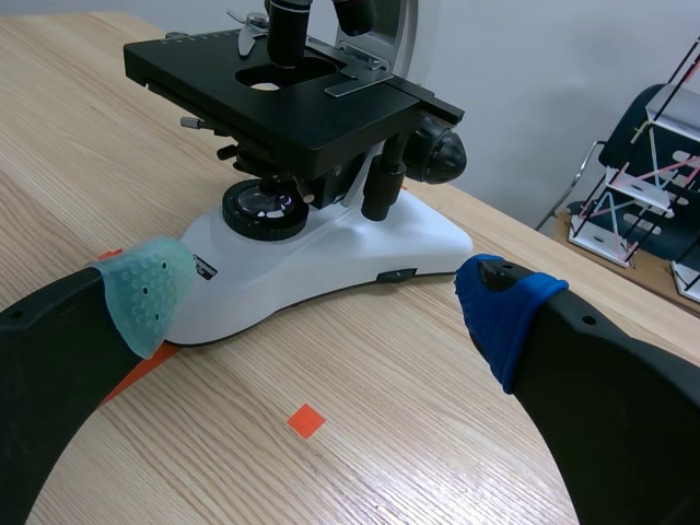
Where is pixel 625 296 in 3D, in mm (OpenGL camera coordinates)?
(322, -44, -509)

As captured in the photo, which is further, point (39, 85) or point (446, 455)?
point (39, 85)

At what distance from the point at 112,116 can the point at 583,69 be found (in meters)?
1.244

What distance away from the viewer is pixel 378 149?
0.314 metres

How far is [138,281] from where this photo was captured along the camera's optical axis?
0.337 ft

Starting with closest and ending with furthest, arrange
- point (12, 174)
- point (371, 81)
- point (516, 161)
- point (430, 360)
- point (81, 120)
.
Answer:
point (371, 81) < point (430, 360) < point (12, 174) < point (81, 120) < point (516, 161)

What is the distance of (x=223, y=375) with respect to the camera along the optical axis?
308mm

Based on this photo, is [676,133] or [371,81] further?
[676,133]

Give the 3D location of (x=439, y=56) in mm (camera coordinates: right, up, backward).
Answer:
(264, 657, -1370)

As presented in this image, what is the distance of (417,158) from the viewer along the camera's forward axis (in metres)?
0.317

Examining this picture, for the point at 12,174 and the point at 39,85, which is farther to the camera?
the point at 39,85

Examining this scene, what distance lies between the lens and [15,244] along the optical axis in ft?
1.145

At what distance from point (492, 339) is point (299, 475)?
0.211m

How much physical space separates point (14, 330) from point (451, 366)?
333mm

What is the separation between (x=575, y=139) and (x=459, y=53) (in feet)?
1.489

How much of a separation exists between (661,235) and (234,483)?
4.300 feet

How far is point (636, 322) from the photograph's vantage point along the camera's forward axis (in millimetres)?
478

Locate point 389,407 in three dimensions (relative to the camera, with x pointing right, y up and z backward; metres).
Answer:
(0.025, -0.111, -0.322)

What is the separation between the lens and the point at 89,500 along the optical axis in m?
0.234

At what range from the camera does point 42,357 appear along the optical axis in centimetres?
7.8

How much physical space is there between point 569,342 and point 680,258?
1.358 metres

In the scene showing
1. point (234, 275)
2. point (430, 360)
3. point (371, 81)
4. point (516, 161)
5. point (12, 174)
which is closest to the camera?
point (371, 81)

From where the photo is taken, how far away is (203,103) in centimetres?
21.9
